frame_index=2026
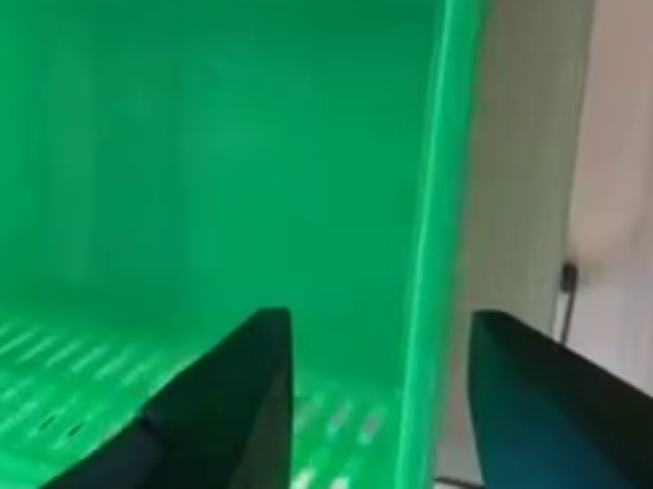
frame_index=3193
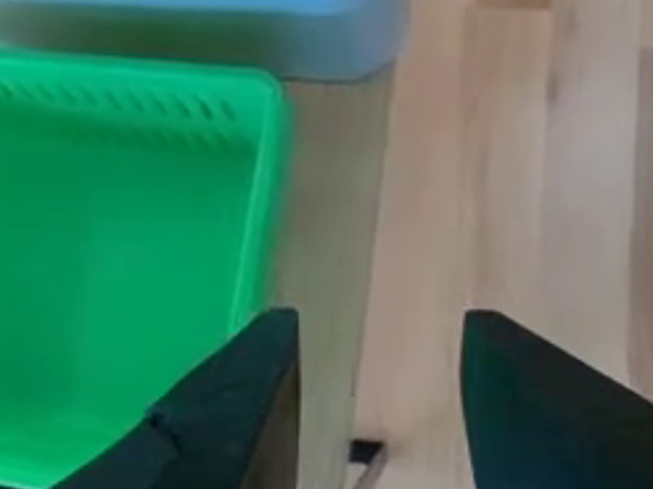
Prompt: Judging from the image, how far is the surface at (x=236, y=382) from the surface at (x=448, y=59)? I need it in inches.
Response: 15.2 in

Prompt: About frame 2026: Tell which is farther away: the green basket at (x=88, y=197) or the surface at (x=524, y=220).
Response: the green basket at (x=88, y=197)

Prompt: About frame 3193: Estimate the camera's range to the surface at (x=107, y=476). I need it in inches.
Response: 2.5 in

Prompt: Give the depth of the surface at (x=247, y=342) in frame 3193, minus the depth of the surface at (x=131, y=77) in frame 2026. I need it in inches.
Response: -4.3 in

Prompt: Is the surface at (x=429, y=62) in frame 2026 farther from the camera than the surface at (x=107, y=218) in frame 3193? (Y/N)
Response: N

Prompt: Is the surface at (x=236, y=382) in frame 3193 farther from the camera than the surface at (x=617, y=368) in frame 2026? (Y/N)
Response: N

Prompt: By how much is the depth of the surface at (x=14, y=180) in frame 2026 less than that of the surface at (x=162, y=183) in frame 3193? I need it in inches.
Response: 2.9 in

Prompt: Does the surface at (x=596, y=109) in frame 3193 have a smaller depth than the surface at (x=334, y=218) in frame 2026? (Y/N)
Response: N

